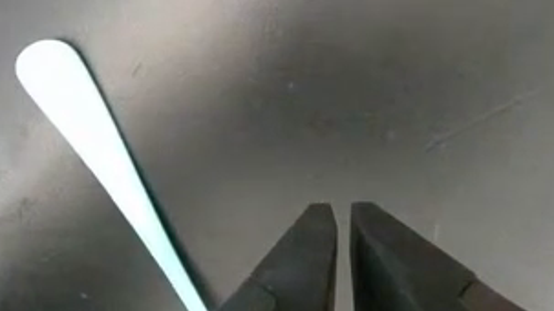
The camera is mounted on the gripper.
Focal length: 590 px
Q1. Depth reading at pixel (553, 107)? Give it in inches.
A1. 6.4 inches

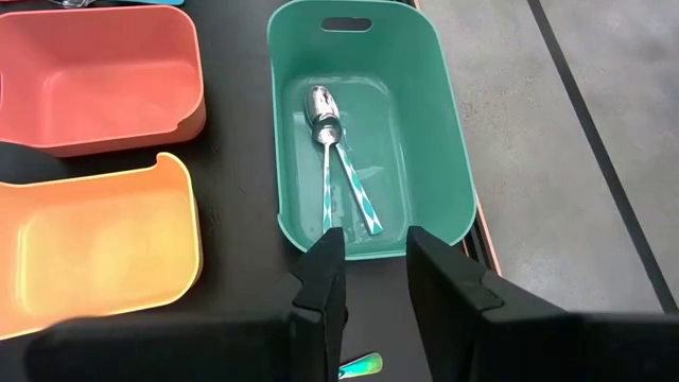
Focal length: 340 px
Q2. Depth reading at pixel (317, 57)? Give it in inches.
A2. 17.6 inches

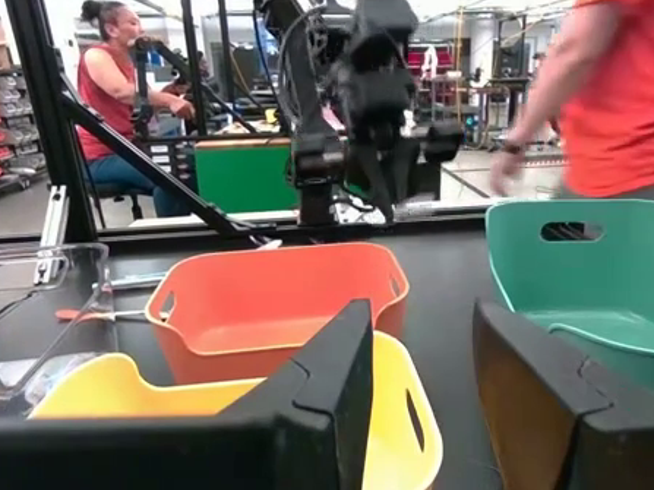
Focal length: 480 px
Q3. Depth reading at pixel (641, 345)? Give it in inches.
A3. 15.5 inches

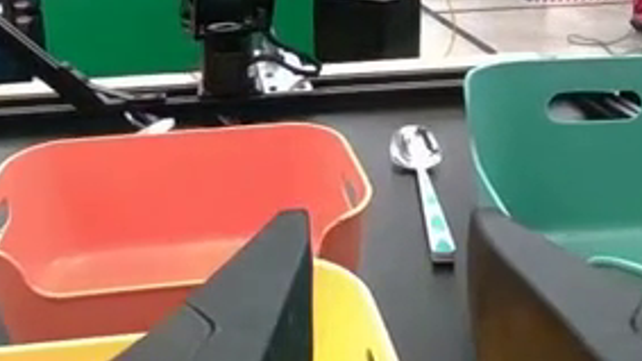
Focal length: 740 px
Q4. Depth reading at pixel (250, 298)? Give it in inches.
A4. 3.0 inches

